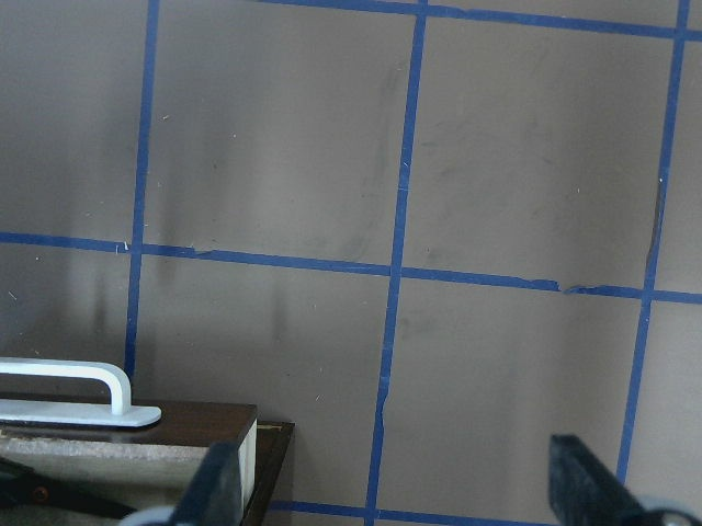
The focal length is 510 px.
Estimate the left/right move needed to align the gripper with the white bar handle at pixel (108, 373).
Roughly 188mm left for the white bar handle at pixel (108, 373).
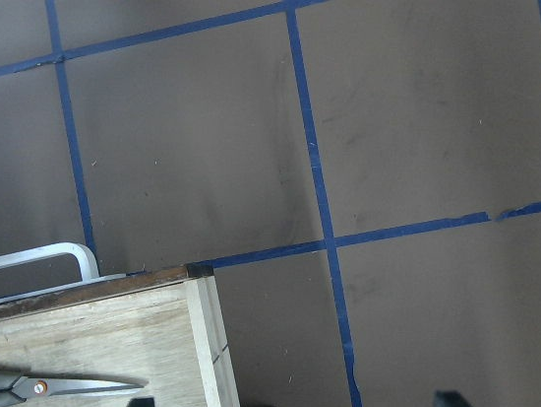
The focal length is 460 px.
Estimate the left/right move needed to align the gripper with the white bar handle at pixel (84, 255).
Roughly 136mm left for the white bar handle at pixel (84, 255).
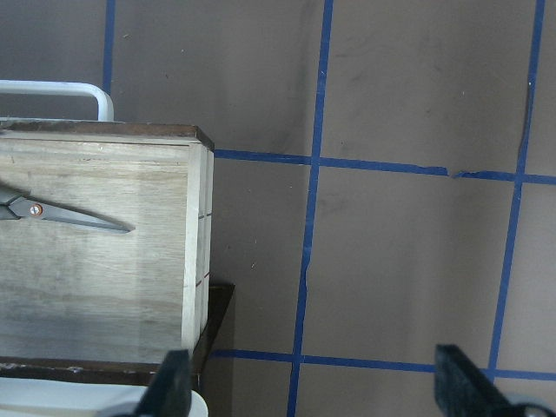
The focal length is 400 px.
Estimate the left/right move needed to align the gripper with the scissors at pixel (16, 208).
Roughly 240mm left for the scissors at pixel (16, 208).
